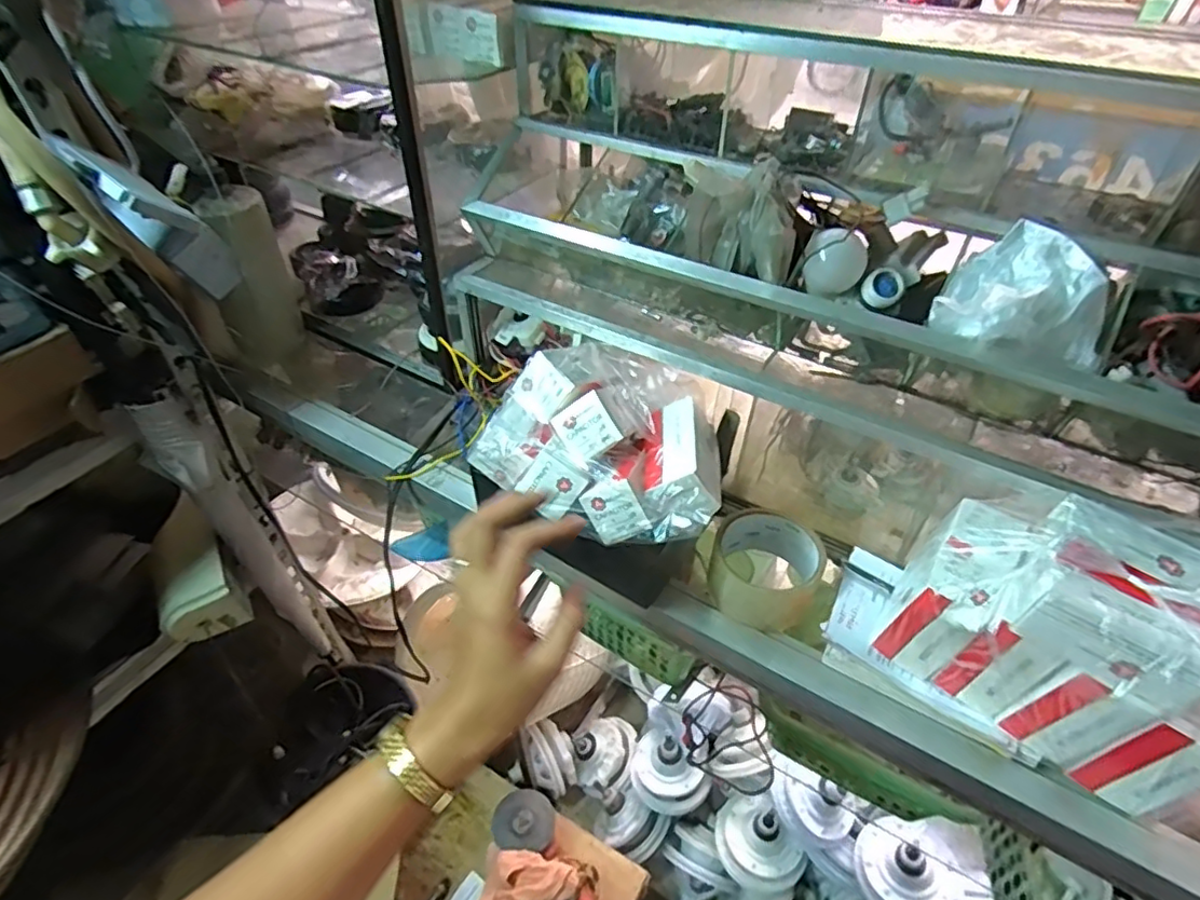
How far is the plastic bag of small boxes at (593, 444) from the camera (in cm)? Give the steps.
Opposite edges: (467, 457), (719, 457)
Physical size ≈ 20.0 cm
Size in pixels = 719 - 467 = 252 px
Focal length ≈ 640 px
Depth = focal length · physical size / size in pixels = 640 · 20.0 / 252 = 50.8 cm
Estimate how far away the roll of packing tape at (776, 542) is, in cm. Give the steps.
Opposite edges: (707, 569), (826, 569)
Physical size ≈ 9.8 cm
Size in pixels = 826 - 707 = 119 px
Depth = focal length · physical size / size in pixels = 640 · 9.8 / 119 = 52.7 cm
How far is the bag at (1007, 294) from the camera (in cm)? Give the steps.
Opposite edges: (946, 281), (1104, 323)
Physical size ≈ 10.6 cm
Size in pixels = √((1104 - 946)² + (323 - 281)²) = 163 px
Depth = focal length · physical size / size in pixels = 640 · 10.6 / 163 = 41.6 cm
